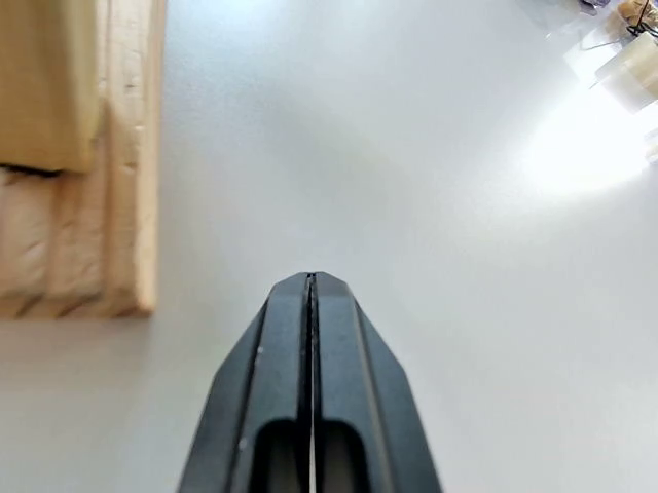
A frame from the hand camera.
spatial distance the surface at column 124, row 403 to the surface at column 293, row 336 (centimeters) = 5.5
spatial distance the surface at column 331, row 289 to the surface at column 355, row 334 (centimeters) = 1.6
spatial distance the surface at column 208, row 150 to the surface at column 341, row 283 (centimeters) = 8.3
